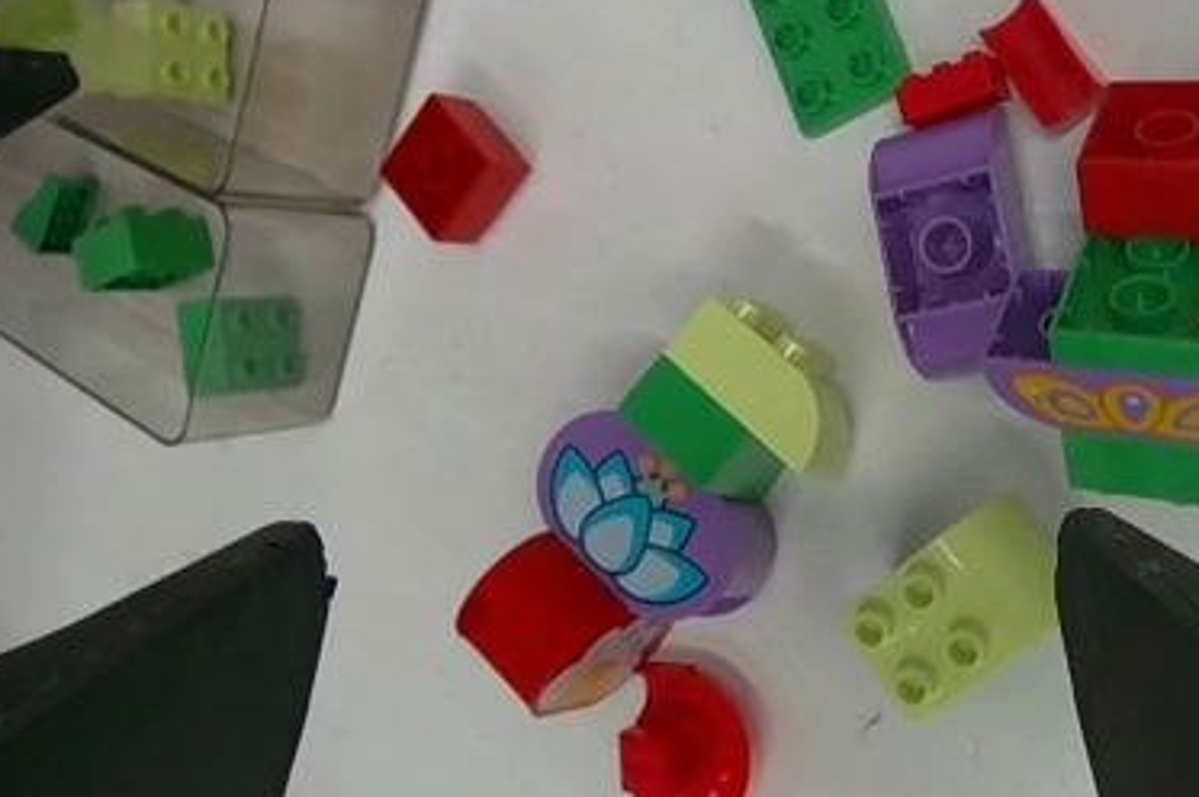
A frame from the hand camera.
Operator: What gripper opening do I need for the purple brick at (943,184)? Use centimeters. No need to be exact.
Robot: approx. 3 cm
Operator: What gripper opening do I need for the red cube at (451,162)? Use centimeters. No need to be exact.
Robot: approx. 4 cm
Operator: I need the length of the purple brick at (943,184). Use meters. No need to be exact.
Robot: approx. 0.06 m
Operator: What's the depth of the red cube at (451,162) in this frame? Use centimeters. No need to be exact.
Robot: approx. 37 cm
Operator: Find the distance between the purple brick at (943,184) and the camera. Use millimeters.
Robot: approx. 300 mm
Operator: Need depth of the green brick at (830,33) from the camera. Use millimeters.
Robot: approx. 323 mm
